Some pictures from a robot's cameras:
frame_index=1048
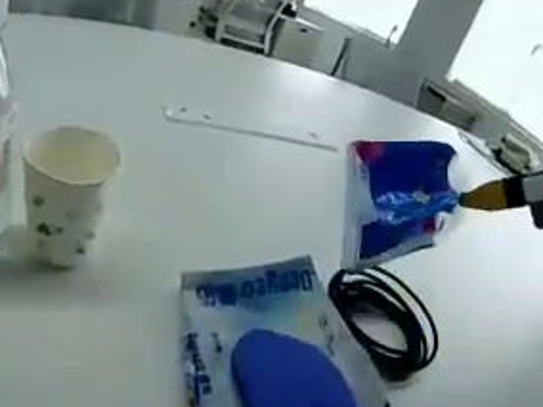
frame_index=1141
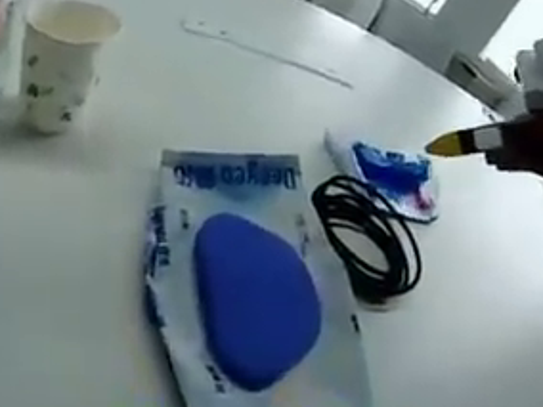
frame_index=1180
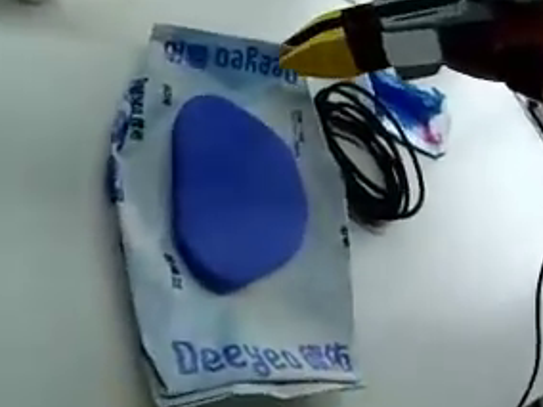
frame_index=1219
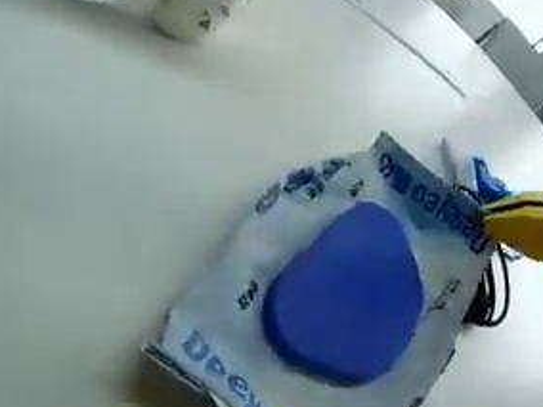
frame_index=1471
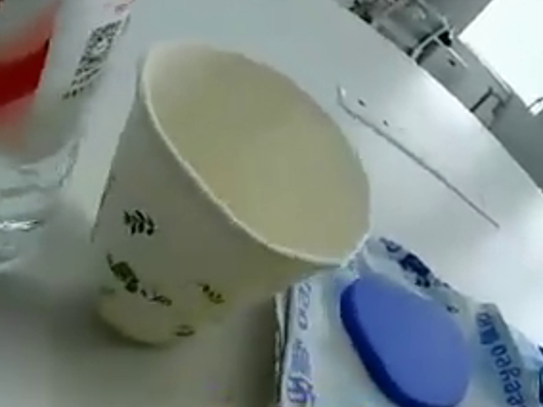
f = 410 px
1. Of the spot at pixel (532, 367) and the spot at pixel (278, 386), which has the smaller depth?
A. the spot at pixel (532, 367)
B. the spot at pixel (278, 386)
B
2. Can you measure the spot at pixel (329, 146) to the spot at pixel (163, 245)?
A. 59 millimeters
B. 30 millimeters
A
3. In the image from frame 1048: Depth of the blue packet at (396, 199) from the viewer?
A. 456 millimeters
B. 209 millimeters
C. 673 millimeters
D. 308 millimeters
D
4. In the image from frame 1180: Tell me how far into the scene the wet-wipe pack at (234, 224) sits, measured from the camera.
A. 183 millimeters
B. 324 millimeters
A
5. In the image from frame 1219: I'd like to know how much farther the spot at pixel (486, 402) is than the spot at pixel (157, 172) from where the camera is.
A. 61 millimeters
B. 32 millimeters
A
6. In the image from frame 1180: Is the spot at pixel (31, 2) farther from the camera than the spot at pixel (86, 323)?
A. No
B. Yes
B
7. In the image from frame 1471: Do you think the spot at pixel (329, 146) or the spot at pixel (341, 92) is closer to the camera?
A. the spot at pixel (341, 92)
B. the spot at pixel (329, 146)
B
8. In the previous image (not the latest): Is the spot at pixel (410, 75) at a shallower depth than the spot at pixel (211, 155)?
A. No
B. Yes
A
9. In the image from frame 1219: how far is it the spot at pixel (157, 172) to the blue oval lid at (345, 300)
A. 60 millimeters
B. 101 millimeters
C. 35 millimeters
B
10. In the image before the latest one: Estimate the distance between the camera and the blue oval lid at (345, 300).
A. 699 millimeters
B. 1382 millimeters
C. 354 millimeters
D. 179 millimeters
D
